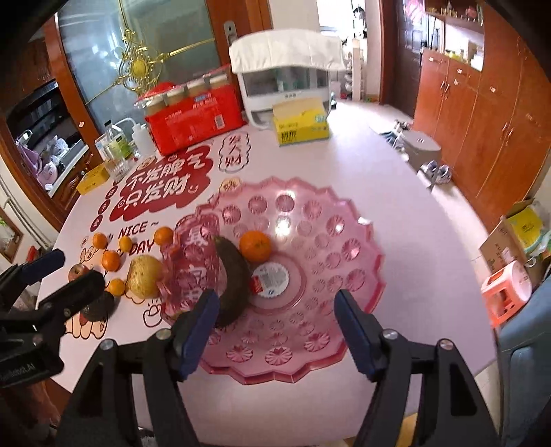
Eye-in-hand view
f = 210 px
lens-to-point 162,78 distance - 50.8 centimeters
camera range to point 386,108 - 226.9 centimeters
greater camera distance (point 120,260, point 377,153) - point 377,153
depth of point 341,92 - 252.0 centimeters
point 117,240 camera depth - 38.8 centimeters
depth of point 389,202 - 34.5 centimeters
